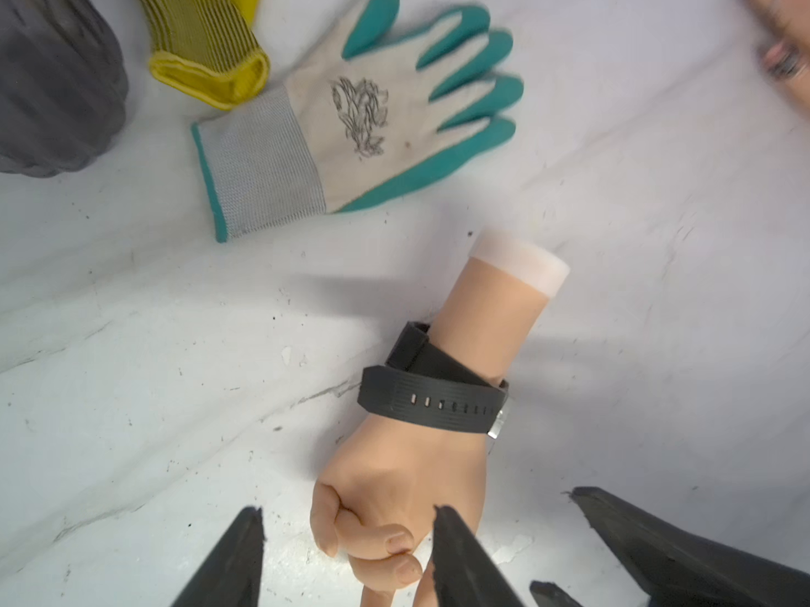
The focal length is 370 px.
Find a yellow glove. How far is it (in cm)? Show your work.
Location: (208, 56)
Edge pixels: (152, 50), (262, 50)
Size in pixels = 262 - 152 = 110 px
Physical size: about 6.0 cm
Depth = focal length * physical size / size in pixels = 370 * 6.0 / 110 = 20.2 cm
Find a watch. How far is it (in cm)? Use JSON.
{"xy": [425, 389], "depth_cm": 17.3}
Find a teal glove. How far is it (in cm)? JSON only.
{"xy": [381, 116], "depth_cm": 23.7}
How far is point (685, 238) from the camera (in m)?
0.290
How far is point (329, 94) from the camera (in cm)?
23.2
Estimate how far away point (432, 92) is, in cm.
23.9
